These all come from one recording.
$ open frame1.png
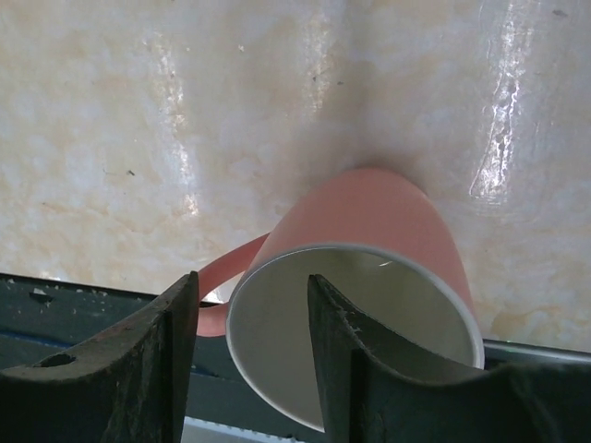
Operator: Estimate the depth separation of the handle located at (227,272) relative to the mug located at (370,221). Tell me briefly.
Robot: 4.7 cm, approximately.
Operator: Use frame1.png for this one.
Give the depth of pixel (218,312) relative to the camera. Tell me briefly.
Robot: Roughly 15.3 cm from the viewpoint.
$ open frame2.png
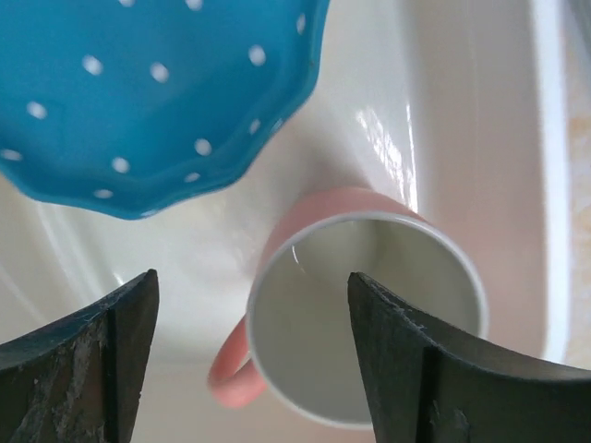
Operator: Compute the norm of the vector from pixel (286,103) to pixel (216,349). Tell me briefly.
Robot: Approximately 16.7 cm.
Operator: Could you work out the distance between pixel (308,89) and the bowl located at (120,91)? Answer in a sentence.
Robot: The distance is about 9.1 cm.
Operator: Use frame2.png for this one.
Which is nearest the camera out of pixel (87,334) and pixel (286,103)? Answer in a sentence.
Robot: I'd say pixel (87,334).
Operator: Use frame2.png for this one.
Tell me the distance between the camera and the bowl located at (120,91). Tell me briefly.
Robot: 18.5 cm from the camera.
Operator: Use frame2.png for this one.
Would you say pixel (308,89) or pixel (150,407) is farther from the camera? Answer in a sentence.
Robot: It's pixel (150,407).
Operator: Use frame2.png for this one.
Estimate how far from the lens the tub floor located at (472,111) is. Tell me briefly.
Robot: 18.3 cm, roughly.
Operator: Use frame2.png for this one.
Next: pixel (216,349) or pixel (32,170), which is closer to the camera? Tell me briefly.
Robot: Pixel (32,170).
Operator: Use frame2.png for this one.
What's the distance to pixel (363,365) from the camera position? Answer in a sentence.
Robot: The depth is 13.0 cm.
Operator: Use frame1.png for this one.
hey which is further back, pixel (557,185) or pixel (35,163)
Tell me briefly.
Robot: Farther: pixel (35,163)
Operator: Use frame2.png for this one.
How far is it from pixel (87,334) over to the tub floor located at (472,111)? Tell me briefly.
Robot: ~17.5 cm
